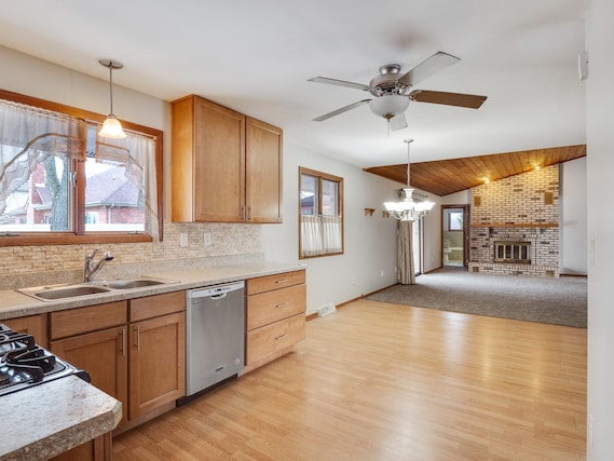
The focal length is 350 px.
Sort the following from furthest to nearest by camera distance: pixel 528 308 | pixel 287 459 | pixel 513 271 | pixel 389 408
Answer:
pixel 513 271 → pixel 528 308 → pixel 389 408 → pixel 287 459

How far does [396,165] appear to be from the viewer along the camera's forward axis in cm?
630

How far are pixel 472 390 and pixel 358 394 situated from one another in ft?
3.07

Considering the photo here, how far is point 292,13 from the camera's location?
186cm

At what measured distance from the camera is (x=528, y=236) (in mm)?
9675

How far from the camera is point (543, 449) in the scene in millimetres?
2136

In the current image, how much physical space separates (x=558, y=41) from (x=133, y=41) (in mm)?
2528

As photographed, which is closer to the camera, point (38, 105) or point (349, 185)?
point (38, 105)

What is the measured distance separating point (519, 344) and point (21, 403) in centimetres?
453

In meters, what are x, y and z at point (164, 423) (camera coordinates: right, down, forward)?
(-0.95, 1.28, 2.32)

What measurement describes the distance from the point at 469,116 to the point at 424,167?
10.9 feet

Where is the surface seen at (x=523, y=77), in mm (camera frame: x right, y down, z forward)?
(1577, -1116, 2629)

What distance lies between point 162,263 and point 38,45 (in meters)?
1.70

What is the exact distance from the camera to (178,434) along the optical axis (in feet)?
7.24

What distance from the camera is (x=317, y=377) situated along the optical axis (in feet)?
10.2

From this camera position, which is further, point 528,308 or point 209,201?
point 528,308

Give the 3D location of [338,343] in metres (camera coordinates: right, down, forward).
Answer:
(0.35, 1.27, 3.98)

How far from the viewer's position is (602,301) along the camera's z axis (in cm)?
141

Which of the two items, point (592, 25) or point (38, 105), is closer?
point (592, 25)

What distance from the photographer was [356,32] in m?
2.04

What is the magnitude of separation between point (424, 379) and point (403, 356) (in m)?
0.52

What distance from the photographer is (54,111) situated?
7.67 ft

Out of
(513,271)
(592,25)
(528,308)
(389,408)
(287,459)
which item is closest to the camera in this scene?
(592,25)
